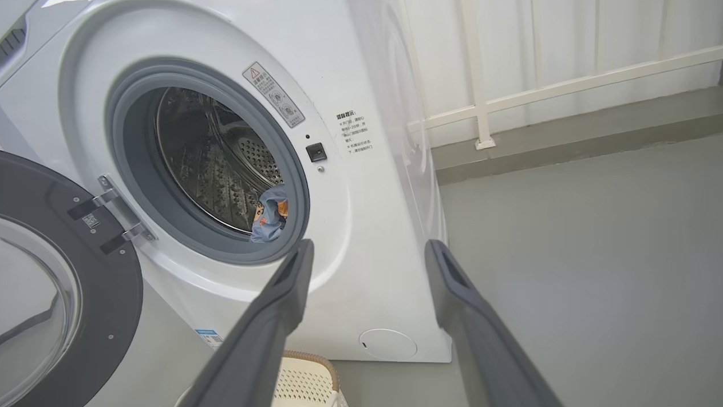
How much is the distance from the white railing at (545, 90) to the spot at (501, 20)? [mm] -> 289 millimetres
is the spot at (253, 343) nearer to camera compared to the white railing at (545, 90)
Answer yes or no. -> yes
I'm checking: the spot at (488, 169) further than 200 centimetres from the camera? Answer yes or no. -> no
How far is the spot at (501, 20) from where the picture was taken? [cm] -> 91.7 centimetres
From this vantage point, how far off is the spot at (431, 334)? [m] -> 0.483 metres
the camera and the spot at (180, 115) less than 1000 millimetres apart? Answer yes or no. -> yes
